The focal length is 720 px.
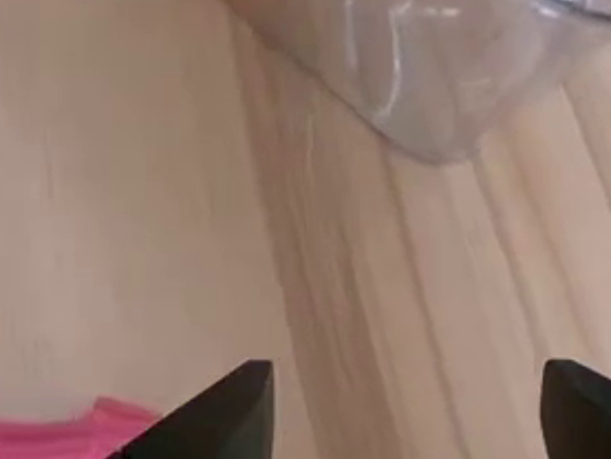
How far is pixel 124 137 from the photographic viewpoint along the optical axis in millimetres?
255

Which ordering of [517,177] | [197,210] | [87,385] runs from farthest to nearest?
1. [517,177]
2. [197,210]
3. [87,385]

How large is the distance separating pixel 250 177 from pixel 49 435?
10.8 centimetres

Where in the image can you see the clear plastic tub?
(490, 27)

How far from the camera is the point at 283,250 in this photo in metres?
0.252

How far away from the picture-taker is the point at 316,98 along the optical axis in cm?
27.9

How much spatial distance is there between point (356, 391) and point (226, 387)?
0.151 meters

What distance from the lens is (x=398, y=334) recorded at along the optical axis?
0.251m

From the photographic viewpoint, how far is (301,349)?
0.789ft

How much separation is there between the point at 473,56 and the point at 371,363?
141mm

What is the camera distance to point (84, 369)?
0.223m

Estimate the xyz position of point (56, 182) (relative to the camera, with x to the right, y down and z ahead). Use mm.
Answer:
(-81, -15, 244)

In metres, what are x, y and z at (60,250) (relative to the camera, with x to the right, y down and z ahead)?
(-0.078, 0.007, 0.235)

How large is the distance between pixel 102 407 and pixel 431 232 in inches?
5.11

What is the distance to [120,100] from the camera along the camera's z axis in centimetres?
26.0

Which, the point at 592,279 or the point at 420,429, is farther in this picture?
the point at 592,279

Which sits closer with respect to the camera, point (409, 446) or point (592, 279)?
point (409, 446)

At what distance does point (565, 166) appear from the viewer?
0.294 m
